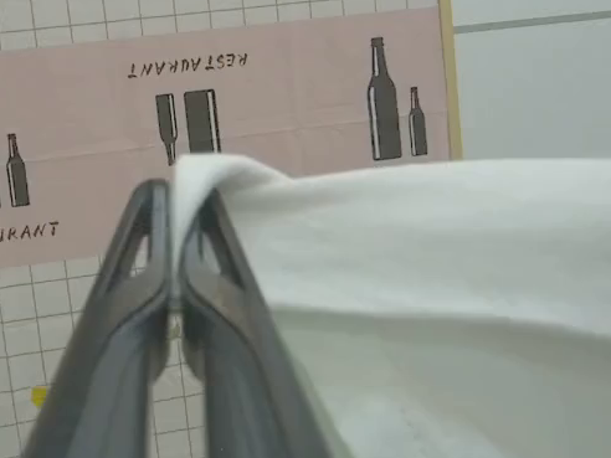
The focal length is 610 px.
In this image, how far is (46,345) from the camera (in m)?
0.822

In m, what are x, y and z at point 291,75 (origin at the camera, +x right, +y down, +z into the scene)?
(-0.019, -0.221, 0.869)

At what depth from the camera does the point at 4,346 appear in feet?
2.630

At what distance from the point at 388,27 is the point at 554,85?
442 millimetres

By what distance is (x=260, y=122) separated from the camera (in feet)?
2.839

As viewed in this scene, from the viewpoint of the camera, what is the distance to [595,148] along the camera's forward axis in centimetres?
125.7

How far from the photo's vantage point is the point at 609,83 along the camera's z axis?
48.99 inches

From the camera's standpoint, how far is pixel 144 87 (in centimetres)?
79.8

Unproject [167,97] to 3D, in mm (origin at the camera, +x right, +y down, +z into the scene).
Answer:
(-188, -183, 812)

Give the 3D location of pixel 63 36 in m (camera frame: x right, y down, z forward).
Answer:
(-0.318, -0.258, 0.747)

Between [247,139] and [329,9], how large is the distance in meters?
0.223

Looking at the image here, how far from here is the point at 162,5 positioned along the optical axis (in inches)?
30.93

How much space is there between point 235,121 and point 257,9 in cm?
16.1

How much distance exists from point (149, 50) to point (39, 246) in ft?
1.031

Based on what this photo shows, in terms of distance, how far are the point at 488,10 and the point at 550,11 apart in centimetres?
12.3

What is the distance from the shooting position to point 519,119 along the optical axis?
1.197 meters

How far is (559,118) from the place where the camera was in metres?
1.223
